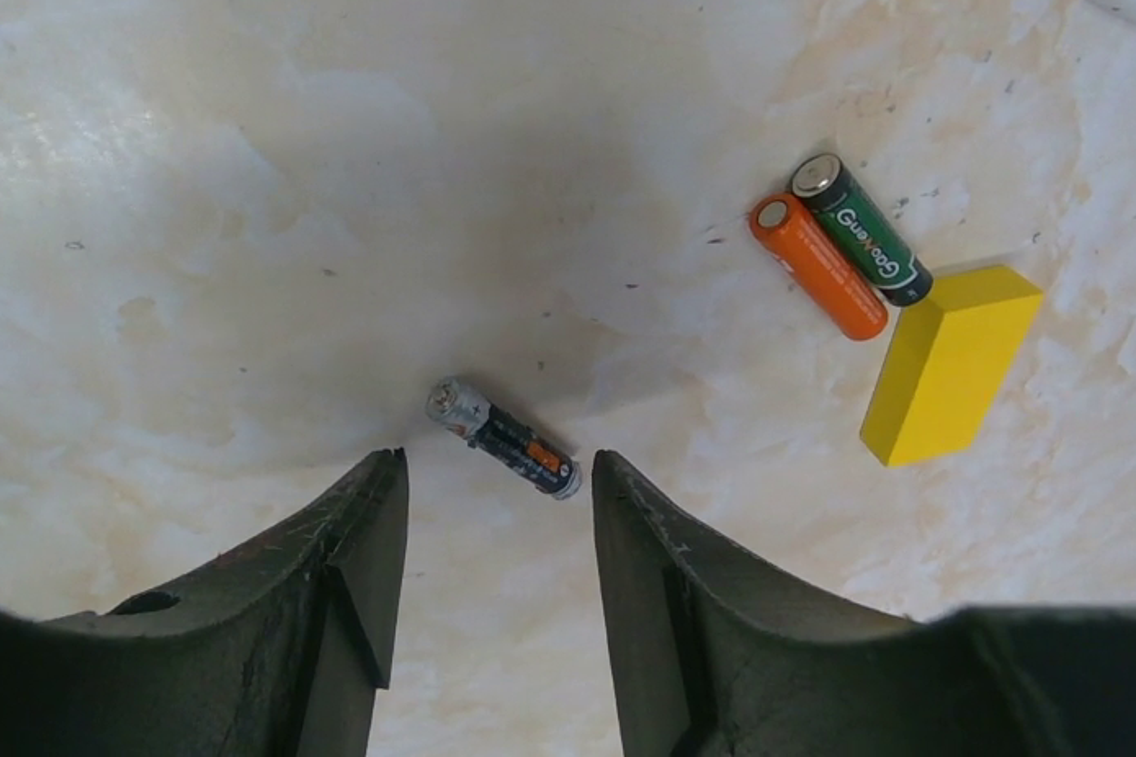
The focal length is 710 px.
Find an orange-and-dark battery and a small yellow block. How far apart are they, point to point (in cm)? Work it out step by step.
Orange-and-dark battery: pixel (790, 234), depth ≈ 13.2 cm
Small yellow block: pixel (963, 331), depth ≈ 15.6 cm
Difference in the image plane ≈ 5.1 cm
Depth difference = 15.6 - 13.2 = 2.4 cm
Total distance = sqrt(difference in the image plane^2 + depth difference^2) = sqrt(5.1^2 + 2.4^2) = 5.6 cm
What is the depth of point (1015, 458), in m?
0.22
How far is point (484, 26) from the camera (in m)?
0.11
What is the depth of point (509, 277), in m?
0.14
